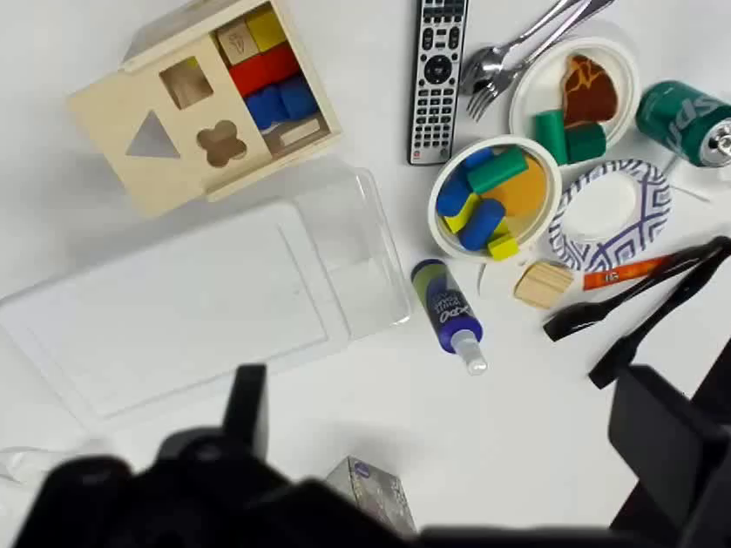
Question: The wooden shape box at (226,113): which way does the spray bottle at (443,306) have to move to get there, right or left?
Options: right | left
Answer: left

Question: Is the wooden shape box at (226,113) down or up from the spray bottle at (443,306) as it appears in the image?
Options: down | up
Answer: up

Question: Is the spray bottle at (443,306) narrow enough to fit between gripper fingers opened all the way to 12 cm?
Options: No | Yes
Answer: Yes

